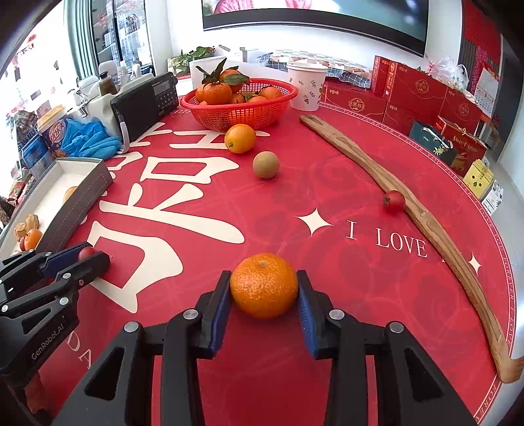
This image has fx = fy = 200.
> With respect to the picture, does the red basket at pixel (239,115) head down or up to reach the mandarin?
down
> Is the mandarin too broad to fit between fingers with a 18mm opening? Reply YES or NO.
YES.
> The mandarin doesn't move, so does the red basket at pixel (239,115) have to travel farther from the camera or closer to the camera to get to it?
closer
